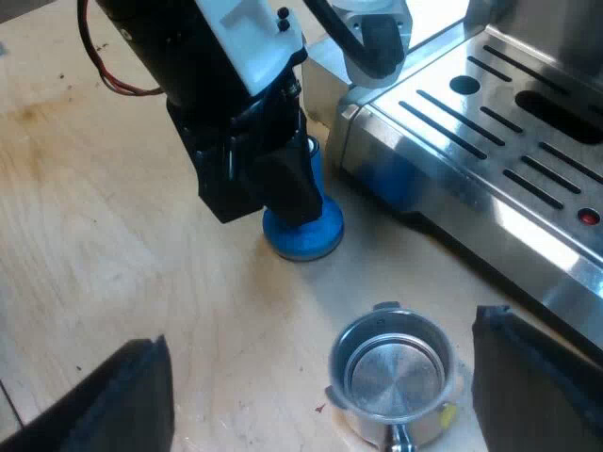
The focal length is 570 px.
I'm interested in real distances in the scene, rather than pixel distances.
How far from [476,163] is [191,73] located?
0.16 meters

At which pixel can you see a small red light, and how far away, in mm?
[589,217], 294 mm

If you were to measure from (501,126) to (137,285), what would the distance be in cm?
23.5

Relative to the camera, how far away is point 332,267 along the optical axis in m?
0.35

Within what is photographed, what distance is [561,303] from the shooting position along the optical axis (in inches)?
11.38

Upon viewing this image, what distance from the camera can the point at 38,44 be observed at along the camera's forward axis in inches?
20.08

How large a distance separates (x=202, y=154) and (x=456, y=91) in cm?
18.3

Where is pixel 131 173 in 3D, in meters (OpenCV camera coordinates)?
(-0.126, -0.044, 0.407)

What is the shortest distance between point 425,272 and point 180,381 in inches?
6.03

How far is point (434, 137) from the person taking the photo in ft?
1.09

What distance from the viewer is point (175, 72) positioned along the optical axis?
246mm

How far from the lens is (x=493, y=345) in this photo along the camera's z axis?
0.343 feet

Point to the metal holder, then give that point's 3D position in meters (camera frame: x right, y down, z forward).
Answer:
(391, 372), at (0.040, 0.067, 0.283)

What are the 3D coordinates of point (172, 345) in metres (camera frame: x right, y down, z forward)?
(-0.077, 0.061, 0.324)

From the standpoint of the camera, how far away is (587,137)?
329 millimetres

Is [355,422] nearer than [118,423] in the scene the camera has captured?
No

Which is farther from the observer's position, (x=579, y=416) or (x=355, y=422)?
(x=355, y=422)

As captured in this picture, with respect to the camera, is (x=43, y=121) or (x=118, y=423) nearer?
(x=118, y=423)

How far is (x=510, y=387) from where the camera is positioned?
9.8 centimetres
